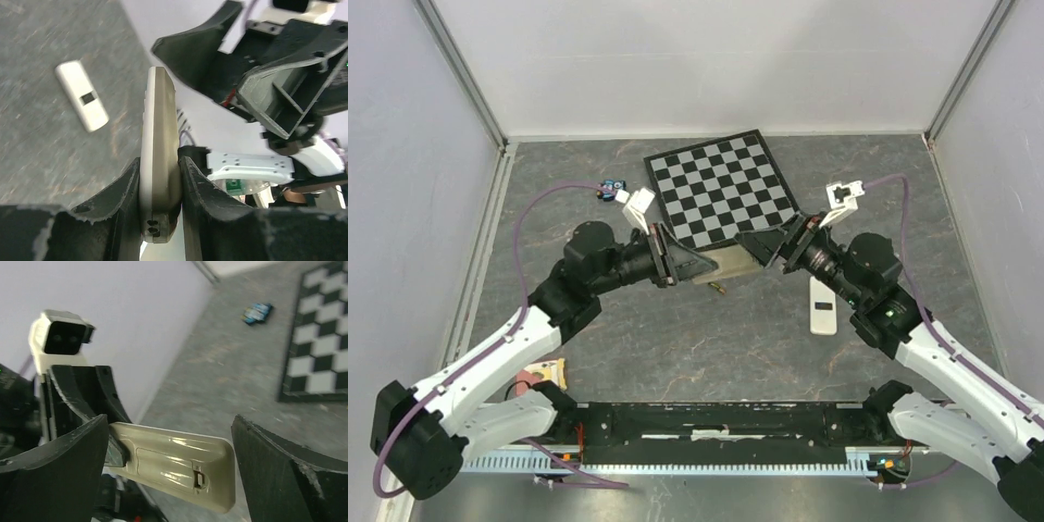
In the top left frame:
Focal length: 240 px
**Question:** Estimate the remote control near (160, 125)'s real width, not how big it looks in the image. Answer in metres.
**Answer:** 0.020 m.

